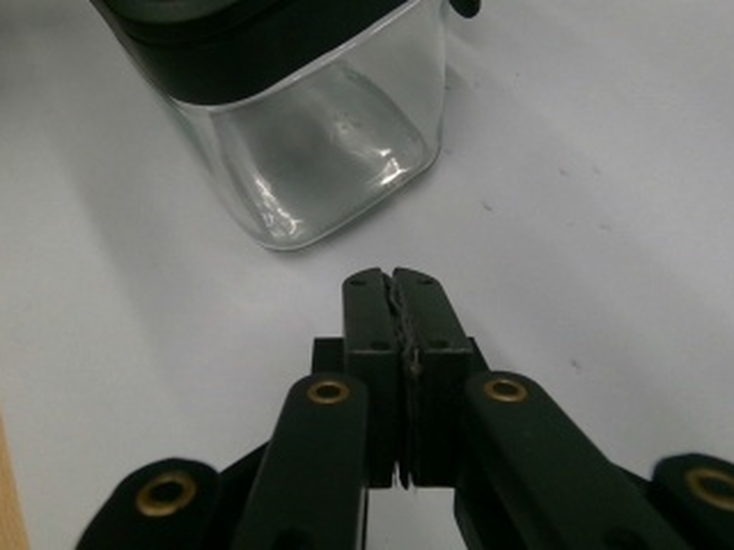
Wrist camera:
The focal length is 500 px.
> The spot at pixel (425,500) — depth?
12.1 centimeters
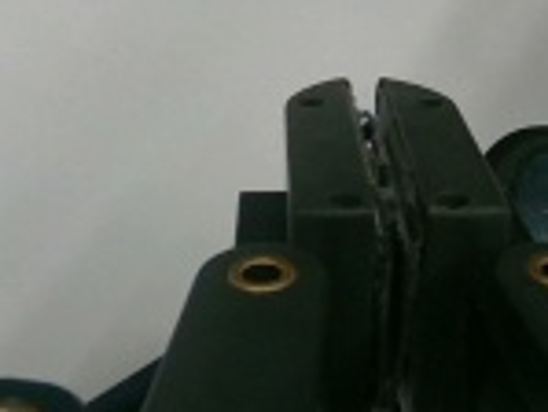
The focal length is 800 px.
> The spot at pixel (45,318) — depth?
19.0 centimeters
